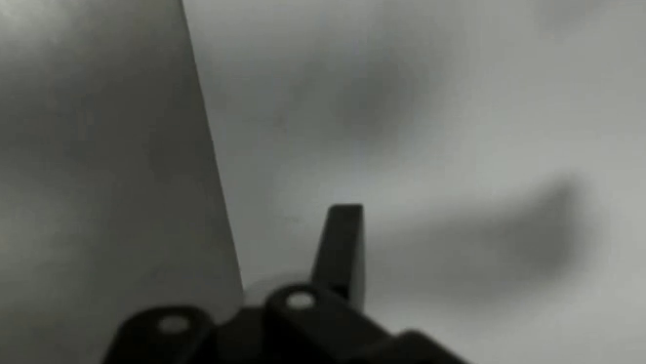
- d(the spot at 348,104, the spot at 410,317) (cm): 9
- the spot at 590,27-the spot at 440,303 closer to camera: spot at 590,27
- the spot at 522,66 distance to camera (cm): 20
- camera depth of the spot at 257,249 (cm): 26
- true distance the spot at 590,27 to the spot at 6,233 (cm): 21
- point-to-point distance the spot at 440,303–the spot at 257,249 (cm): 7
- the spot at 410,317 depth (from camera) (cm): 27
